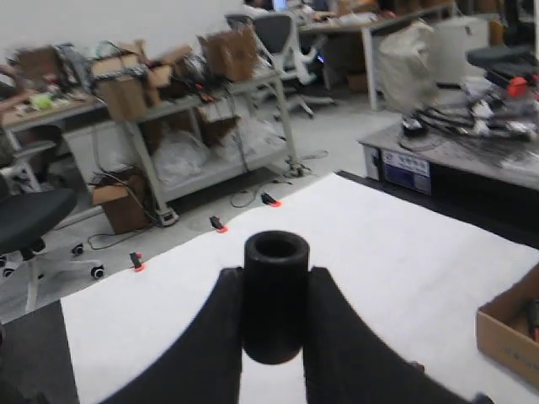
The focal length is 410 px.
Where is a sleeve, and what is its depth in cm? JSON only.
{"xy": [276, 316], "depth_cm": 10.9}
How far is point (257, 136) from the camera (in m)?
2.707
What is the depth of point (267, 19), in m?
3.402
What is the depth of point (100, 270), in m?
2.078
